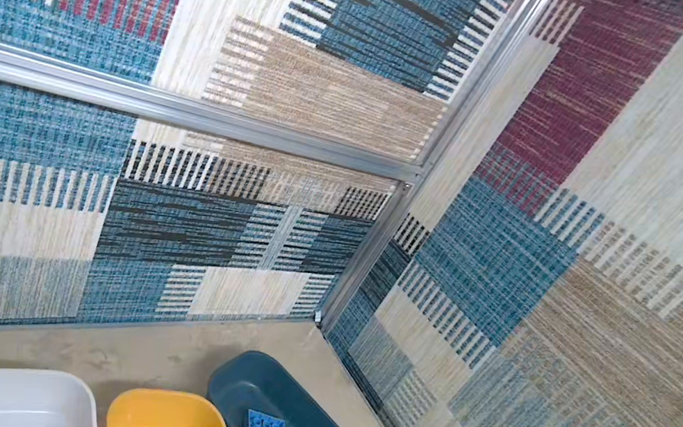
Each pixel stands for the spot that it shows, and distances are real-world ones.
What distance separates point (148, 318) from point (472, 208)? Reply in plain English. Straight line: 61.2 cm.
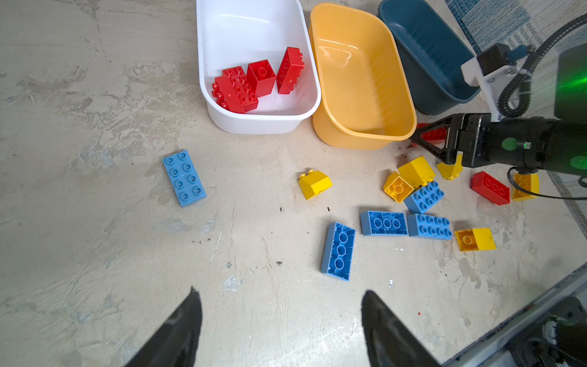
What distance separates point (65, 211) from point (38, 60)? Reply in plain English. Straight line: 19.7 cm.
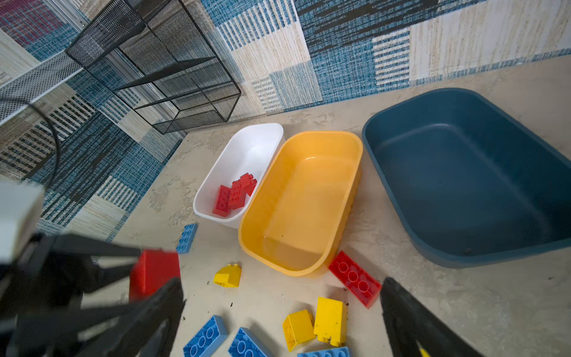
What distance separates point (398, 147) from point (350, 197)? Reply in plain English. Straight line: 14.2 cm.
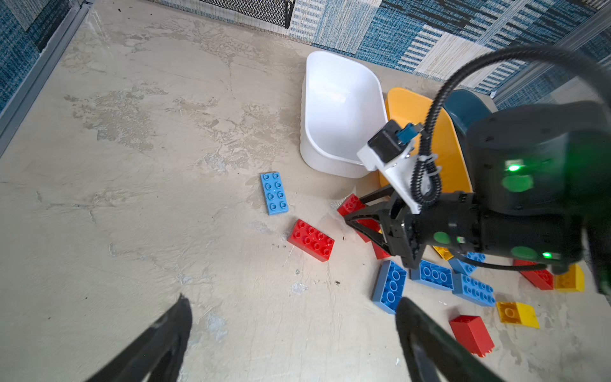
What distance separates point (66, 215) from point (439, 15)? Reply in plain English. Straight line: 82.9 cm.
